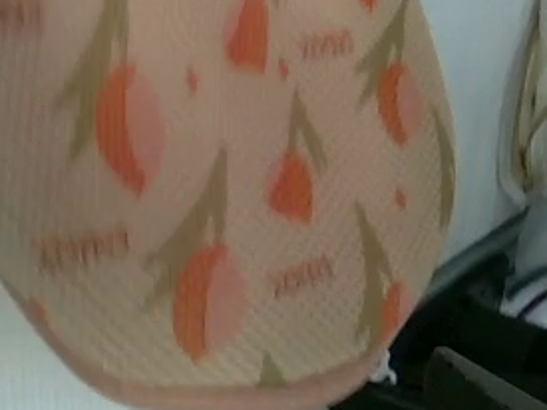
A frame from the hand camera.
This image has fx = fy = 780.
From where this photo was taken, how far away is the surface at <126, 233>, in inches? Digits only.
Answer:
7.2
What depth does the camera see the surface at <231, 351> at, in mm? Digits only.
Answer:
201
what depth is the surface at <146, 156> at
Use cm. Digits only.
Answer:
18.4
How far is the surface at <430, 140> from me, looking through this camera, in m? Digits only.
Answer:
0.262
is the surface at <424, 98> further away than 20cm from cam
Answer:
yep
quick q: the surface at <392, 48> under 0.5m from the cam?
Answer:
yep
